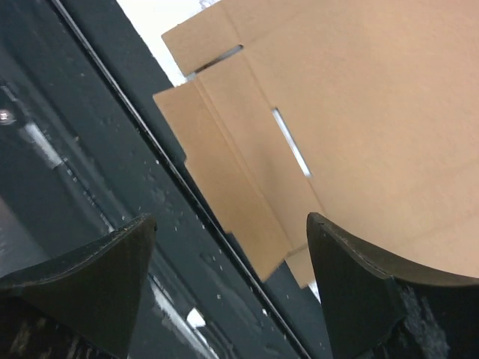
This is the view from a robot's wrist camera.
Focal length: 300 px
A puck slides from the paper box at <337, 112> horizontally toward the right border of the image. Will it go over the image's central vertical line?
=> No.
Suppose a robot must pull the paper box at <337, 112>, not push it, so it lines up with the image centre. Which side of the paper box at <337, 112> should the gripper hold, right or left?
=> Left.
